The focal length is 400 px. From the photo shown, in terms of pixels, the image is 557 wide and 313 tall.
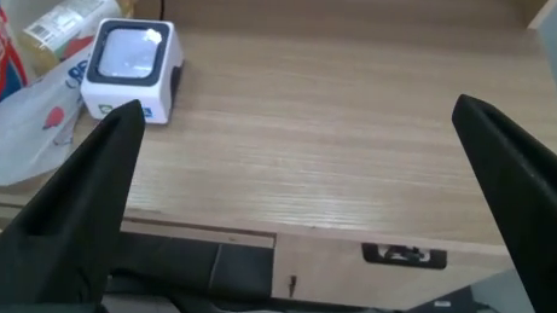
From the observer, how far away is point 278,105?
1.351 ft

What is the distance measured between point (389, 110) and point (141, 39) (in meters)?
0.27

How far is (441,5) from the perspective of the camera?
49.4 cm

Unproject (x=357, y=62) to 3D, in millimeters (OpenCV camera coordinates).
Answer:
(89, -108, 446)

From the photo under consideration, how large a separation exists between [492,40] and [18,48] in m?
0.53

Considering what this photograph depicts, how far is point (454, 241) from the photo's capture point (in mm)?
361

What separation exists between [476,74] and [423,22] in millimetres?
91

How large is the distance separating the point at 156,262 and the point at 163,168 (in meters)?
0.63

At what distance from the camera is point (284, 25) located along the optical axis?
46.7 centimetres

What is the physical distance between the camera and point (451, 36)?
18.51 inches

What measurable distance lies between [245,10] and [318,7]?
0.298 ft

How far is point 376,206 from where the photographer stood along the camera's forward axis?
0.37m

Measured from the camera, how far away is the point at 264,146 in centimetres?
38.8

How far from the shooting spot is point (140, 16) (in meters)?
0.46

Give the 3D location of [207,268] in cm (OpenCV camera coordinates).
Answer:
(-16.6, 26.0, 92.7)

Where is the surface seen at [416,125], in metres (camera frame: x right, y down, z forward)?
(0.143, -0.033, 0.413)

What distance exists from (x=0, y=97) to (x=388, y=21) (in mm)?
425

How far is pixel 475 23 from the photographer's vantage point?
48.1 cm
